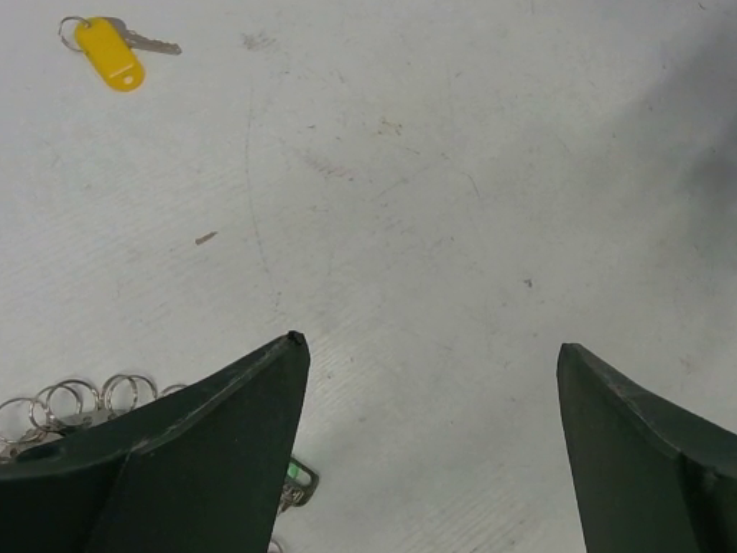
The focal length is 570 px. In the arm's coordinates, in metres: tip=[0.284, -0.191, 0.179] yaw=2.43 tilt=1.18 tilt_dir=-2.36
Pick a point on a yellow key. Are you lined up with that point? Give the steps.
Yellow key: at (98, 38)
Spot straight below the gripper: (390, 404)
Error right in the image: about -0.178 m
Error up in the image: about 0.204 m
Image right, in the arm's axes = (cos(yaw), sin(yaw)) = (cos(2.43), sin(2.43)) = (-0.757, 0.653)
Image up, in the arm's axes = (-sin(yaw), cos(yaw)) = (-0.653, -0.757)
Move = error right * image right + error up * image up = -0.178 * (-0.757, 0.653) + 0.204 * (-0.653, -0.757) = (0.002, -0.271) m
Goal = tip + move = (0.284, -0.191) + (0.002, -0.271) = (0.286, -0.462) m
Distance to move = sqrt(0.002^2 + (-0.271)^2) = 0.271 m
Lined up (within 0.02 m)? 0.271 >= 0.02, so no
